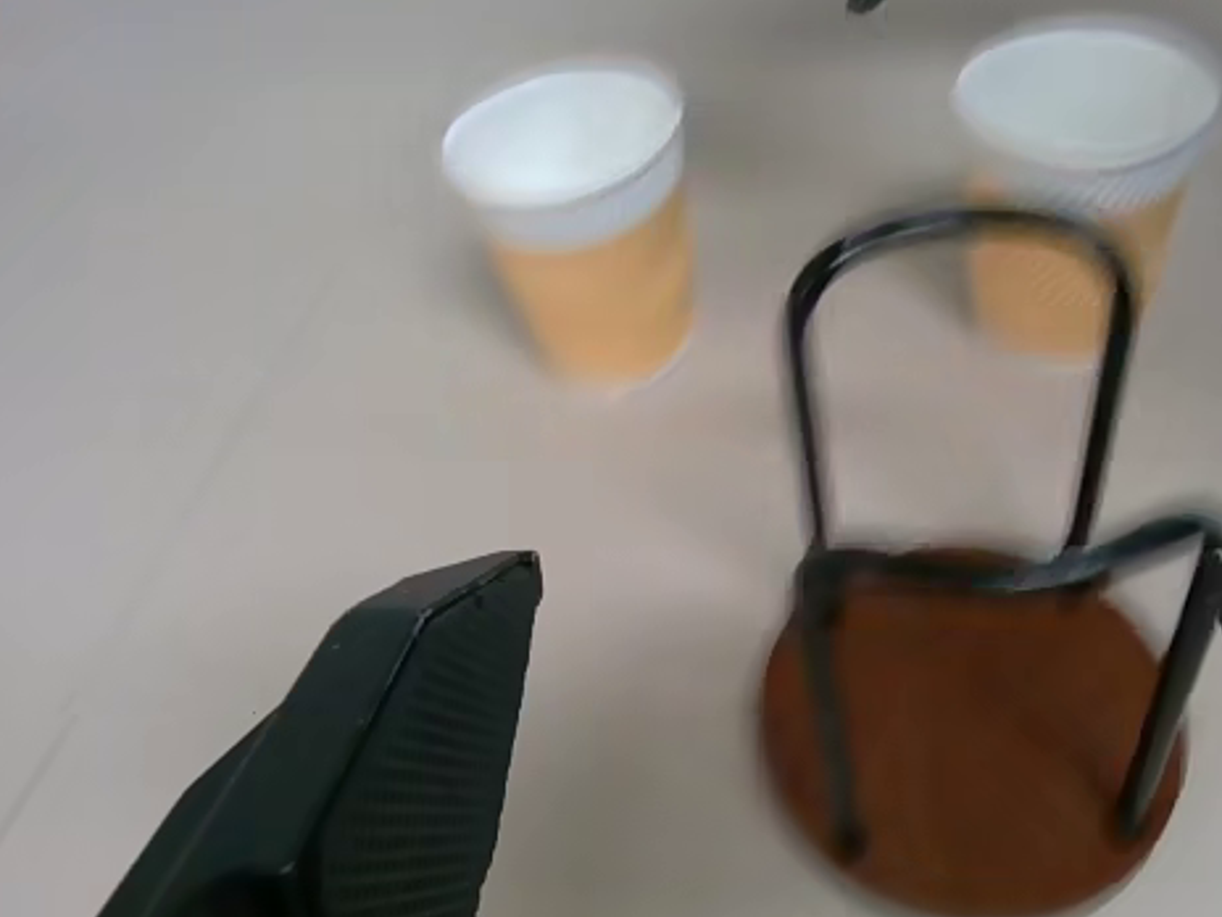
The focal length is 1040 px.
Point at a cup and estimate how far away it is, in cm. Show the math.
Position in the image: (564, 162)
Opposite edges: (559, 66), (577, 377)
Size in the image = sqrt((577 - 559)^2 + (377 - 66)^2) = 312 px
Physical size: about 9.7 cm
Depth = focal length * physical size / size in the image = 1040 * 9.7 / 312 = 32.3 cm
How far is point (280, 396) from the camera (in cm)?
37.0
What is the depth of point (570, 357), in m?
0.344
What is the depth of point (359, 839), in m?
0.063
